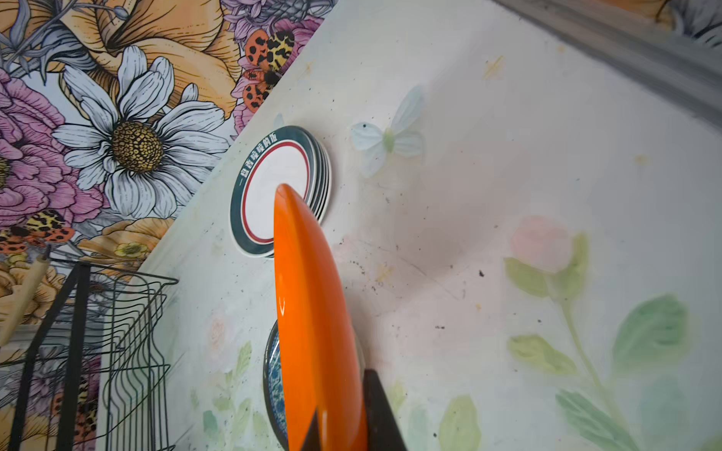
Query: Which of pixel (539, 195) and pixel (317, 110) is the camera farther from? Answer in JSON.
Result: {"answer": "pixel (317, 110)"}
Query: dist pixel (120, 104) to pixel (376, 369) (cm)? Answer in JSON.
Result: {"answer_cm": 55.5}
Query: depth from camera for pixel (458, 354)
Give it in cm. Answer in JSON.
Result: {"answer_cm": 22.5}
Query: Could you check which is nearer to the camera, pixel (120, 104) or pixel (373, 291)? Answer in JSON.
Result: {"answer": "pixel (373, 291)"}
Query: Could you estimate how far pixel (376, 369) is from the camera (cm)? Answer in JSON.
Result: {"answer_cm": 25.9}
Query: Quick one: depth of pixel (637, 391) (cm)? Answer in JSON.
Result: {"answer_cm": 16.8}
